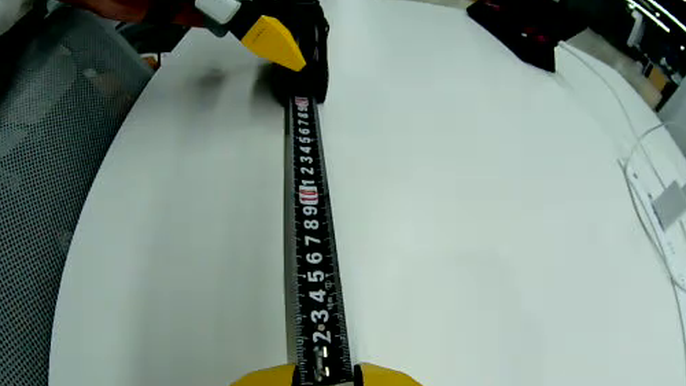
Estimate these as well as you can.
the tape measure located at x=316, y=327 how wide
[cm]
2.5
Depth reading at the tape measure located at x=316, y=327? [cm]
12.0
